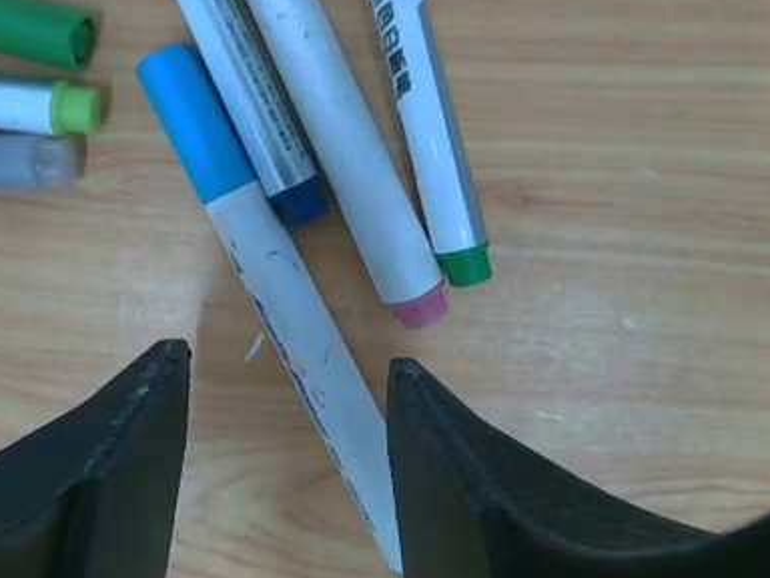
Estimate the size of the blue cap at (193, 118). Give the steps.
True span ≈ 3.0 cm
Edges: (161, 50), (228, 191)
Span in pixels = √((228 - 161)² + (191 - 50)²) = 156 px
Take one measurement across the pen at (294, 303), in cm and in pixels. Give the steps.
True span ≈ 1.2 cm
Edges: (262, 320), (318, 292)
Span in pixels = √((318 - 262)² + (320 - 292)²) = 63 px
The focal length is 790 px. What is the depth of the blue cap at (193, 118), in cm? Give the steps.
Depth = focal length × true span / span in pixels = 790 × 3.0 / 156 = 15.2 cm
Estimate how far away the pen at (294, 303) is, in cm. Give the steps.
Depth = focal length × true span / span in pixels = 790 × 1.2 / 63 = 15.0 cm
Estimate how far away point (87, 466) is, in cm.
8.7
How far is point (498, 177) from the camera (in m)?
0.158
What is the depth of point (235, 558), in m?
0.175
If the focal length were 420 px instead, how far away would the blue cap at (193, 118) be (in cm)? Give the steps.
Depth = focal length × true span / span in pixels = 420 × 3.0 / 156 = 8.1 cm
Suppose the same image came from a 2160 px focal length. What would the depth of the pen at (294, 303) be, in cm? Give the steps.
Depth = focal length × true span / span in pixels = 2160 × 1.2 / 63 = 41.1 cm
